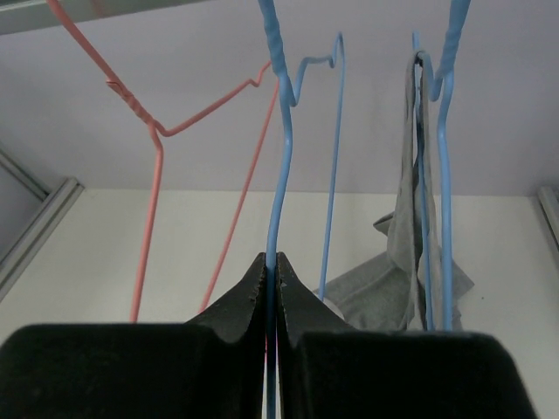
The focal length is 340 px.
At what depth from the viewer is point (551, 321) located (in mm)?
464

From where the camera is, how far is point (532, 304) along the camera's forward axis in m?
0.482

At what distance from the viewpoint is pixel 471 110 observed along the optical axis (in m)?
0.487

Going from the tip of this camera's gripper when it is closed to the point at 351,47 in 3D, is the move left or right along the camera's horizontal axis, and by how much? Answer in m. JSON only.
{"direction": "right", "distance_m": 0.099}

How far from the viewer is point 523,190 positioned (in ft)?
1.923

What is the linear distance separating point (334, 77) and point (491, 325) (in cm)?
41.5

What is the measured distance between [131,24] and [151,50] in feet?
0.132

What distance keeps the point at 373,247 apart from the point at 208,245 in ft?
1.016

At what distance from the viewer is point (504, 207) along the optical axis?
0.588 m

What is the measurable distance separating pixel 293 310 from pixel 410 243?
11.50 inches

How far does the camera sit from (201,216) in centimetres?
71.8

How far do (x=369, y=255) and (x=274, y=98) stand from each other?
0.990 feet

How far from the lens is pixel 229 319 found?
0.079 meters

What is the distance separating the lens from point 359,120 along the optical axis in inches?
21.26

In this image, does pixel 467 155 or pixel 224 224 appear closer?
pixel 467 155

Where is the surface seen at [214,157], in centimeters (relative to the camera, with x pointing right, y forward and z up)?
(-12.7, 67.1, 10.8)

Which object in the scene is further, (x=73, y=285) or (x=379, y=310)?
(x=73, y=285)

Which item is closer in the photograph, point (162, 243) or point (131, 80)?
point (131, 80)

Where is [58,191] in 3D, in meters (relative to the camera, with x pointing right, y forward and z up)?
(-0.538, 0.824, 0.051)

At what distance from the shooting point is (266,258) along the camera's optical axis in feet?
0.447

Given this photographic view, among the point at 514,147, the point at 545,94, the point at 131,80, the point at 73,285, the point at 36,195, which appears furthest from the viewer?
the point at 36,195

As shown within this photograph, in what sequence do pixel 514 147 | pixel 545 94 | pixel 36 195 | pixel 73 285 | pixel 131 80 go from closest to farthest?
pixel 545 94 < pixel 514 147 < pixel 131 80 < pixel 73 285 < pixel 36 195

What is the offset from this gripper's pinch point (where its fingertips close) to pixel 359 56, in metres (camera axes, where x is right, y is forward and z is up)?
(0.111, 0.309, 0.230)

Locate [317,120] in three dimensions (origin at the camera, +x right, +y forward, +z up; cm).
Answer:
(6.2, 55.4, 15.0)

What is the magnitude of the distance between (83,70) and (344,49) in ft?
1.398

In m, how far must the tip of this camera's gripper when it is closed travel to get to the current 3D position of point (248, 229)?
0.525

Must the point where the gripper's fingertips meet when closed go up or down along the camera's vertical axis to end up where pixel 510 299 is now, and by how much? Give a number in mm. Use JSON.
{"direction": "down", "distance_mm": 107}
